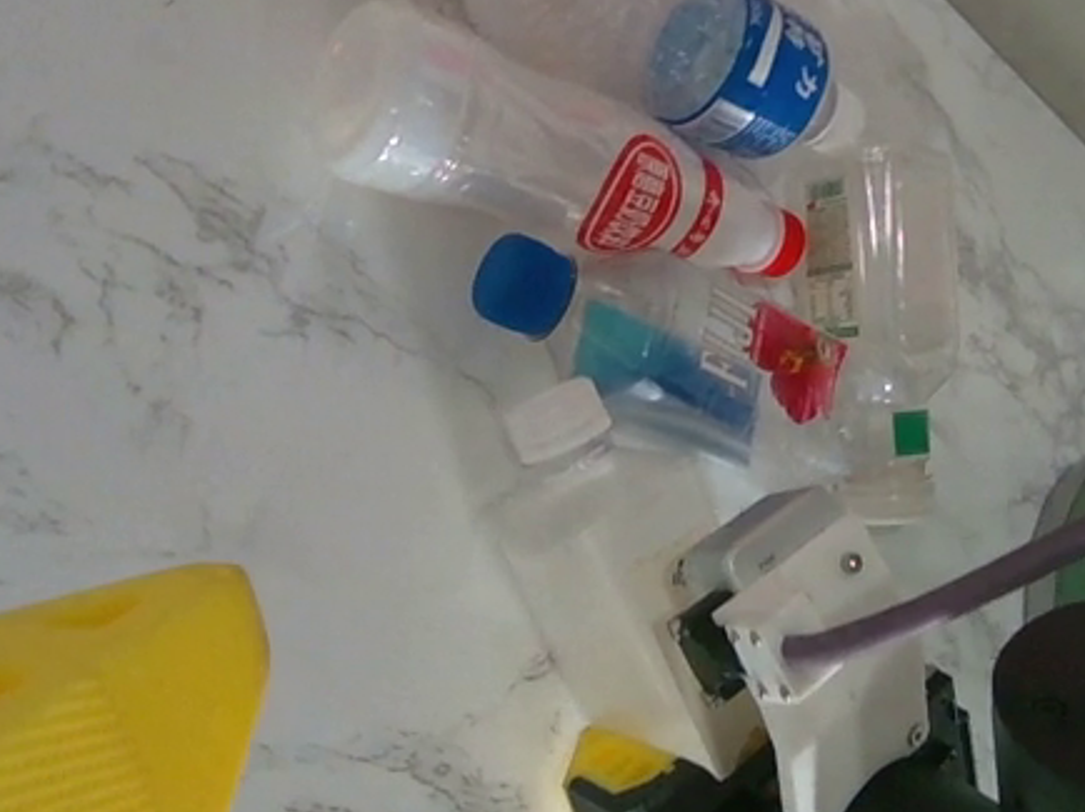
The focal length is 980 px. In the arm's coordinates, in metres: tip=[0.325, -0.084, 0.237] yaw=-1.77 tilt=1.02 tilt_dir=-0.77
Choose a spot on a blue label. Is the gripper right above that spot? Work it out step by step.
Blue label: pixel (766, 106)
Going straight down, the gripper lands at: (143, 597)
Gap right in the image ≈ 0.179 m
Gap up in the image ≈ 0.187 m
Image right, in the arm's axes = (cos(yaw), sin(yaw)) = (cos(-1.77), sin(-1.77)) = (-0.198, -0.980)
Image up, in the arm's axes = (-sin(yaw), cos(yaw)) = (0.980, -0.198)
Move = gap right × image right + gap up × image up = 0.179 × (-0.198, -0.980) + 0.187 × (0.980, -0.198) = (0.148, -0.212) m
Goal = tip + move = (0.325, -0.084) + (0.148, -0.212) = (0.473, -0.296) m
Distance to move = √(0.148² + (-0.212)²) = 0.259 m
Lined up (within 0.02 m)? 0.259 ≥ 0.02, so no
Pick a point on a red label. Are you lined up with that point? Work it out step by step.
Red label: pixel (631, 213)
Going straight down, the gripper lands at: (143, 597)
Gap right in the image ≈ 0.120 m
Gap up in the image ≈ 0.127 m
Image right, in the arm's axes = (cos(yaw), sin(yaw)) = (cos(-1.77), sin(-1.77)) = (-0.198, -0.980)
Image up, in the arm's axes = (-sin(yaw), cos(yaw)) = (0.980, -0.198)
Move = gap right × image right + gap up × image up = 0.120 × (-0.198, -0.980) + 0.127 × (0.980, -0.198) = (0.101, -0.143) m
Goal = tip + move = (0.325, -0.084) + (0.101, -0.143) = (0.426, -0.227) m
Distance to move = √(0.101² + (-0.143)²) = 0.175 m
Lined up (within 0.02 m)? 0.175 ≥ 0.02, so no
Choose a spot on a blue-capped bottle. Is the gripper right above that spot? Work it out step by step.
Blue-capped bottle: pixel (616, 8)
Going straight down, the gripper lands at: (143, 597)
Gap right in the image ≈ 0.142 m
Gap up in the image ≈ 0.240 m
Image right, in the arm's axes = (cos(yaw), sin(yaw)) = (cos(-1.77), sin(-1.77)) = (-0.198, -0.980)
Image up, in the arm's axes = (-sin(yaw), cos(yaw)) = (0.980, -0.198)
Move = gap right × image right + gap up × image up = 0.142 × (-0.198, -0.980) + 0.240 × (0.980, -0.198) = (0.207, -0.187) m
Goal = tip + move = (0.325, -0.084) + (0.207, -0.187) = (0.532, -0.271) m
Distance to move = √(0.207² + (-0.187)²) = 0.279 m
Lined up (within 0.02 m)? 0.279 ≥ 0.02, so no
